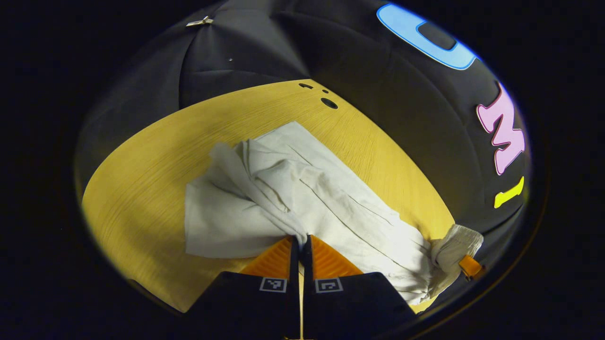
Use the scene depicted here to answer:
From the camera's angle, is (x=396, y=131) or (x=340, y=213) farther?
(x=396, y=131)

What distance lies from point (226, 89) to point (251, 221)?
22.12 inches

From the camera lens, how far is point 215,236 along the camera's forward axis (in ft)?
0.348

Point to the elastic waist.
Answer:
(456, 243)

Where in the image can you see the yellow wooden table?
[142, 179]

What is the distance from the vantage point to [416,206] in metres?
0.319

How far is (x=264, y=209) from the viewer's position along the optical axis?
0.448 feet

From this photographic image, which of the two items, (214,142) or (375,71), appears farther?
(375,71)

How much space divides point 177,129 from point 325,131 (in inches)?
10.13

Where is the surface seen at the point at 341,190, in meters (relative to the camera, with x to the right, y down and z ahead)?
(0.053, 0.028, 0.197)

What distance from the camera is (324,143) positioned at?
0.265 meters

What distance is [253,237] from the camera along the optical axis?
0.394ft

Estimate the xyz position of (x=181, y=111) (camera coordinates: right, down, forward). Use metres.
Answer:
(-0.176, -0.101, 0.150)

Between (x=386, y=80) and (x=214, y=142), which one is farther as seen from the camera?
(x=386, y=80)

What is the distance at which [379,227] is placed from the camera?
0.191 meters

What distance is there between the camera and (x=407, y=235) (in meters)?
0.214

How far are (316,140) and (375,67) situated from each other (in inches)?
13.78

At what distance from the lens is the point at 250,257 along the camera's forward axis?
4.46 inches

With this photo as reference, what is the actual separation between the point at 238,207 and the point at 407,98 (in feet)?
1.678
